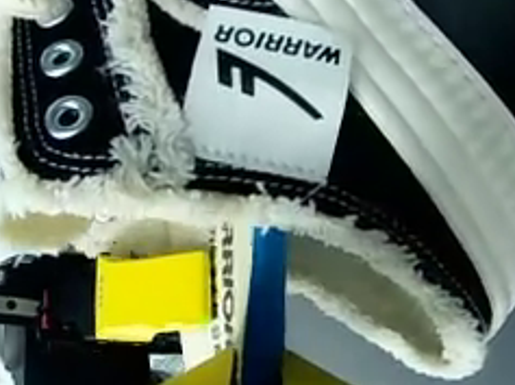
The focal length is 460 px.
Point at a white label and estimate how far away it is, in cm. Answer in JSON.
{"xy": [268, 85], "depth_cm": 9.2}
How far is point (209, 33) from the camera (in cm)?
9.5
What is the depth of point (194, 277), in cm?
12.0
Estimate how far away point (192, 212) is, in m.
0.09
